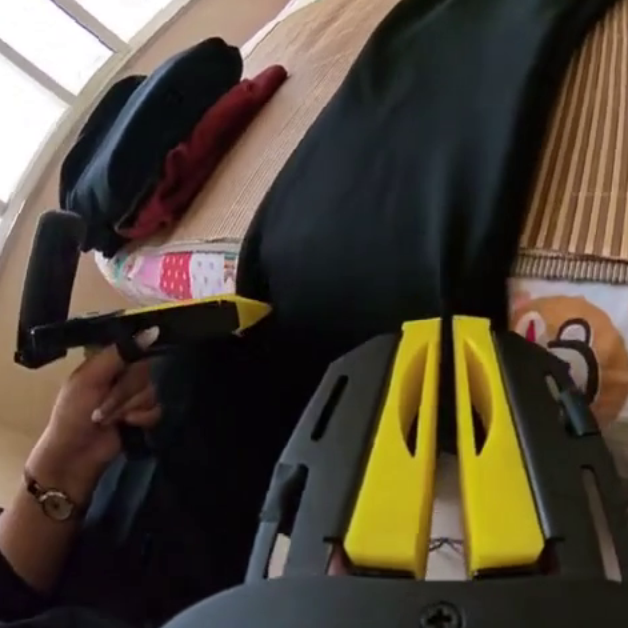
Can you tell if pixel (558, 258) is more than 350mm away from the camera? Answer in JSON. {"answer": false}
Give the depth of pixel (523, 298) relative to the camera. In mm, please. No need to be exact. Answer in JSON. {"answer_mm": 152}
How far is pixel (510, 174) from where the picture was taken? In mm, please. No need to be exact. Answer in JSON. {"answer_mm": 162}
